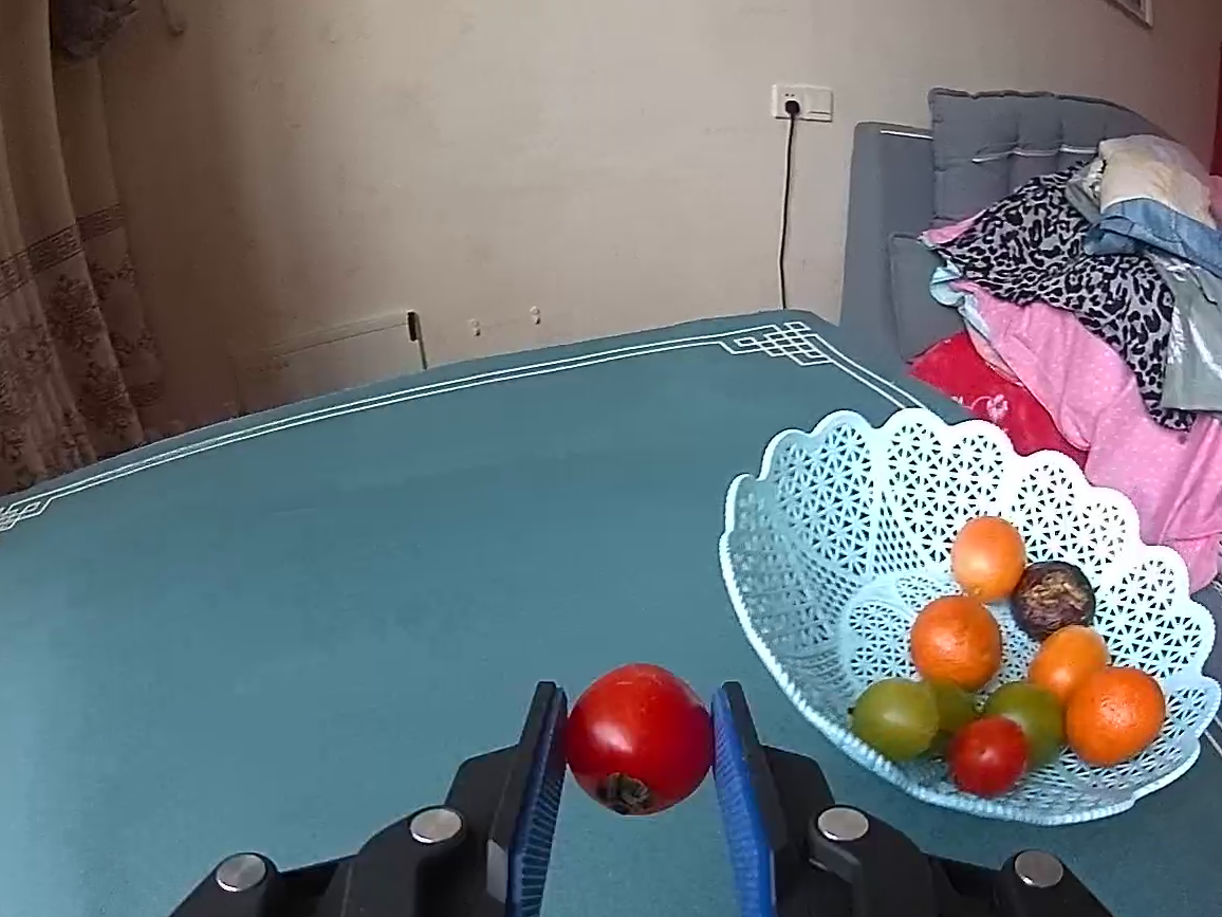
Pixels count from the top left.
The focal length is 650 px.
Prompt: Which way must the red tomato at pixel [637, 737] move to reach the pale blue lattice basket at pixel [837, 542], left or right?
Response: Right

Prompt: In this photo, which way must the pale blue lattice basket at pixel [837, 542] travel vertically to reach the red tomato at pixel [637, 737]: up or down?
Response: Down

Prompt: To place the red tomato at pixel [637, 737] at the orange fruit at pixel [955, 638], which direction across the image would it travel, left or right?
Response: Right

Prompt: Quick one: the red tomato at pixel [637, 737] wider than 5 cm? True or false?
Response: False

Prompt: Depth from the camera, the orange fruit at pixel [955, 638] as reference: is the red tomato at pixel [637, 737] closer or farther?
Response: Closer

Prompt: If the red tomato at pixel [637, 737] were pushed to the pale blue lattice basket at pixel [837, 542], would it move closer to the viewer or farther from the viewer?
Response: Farther

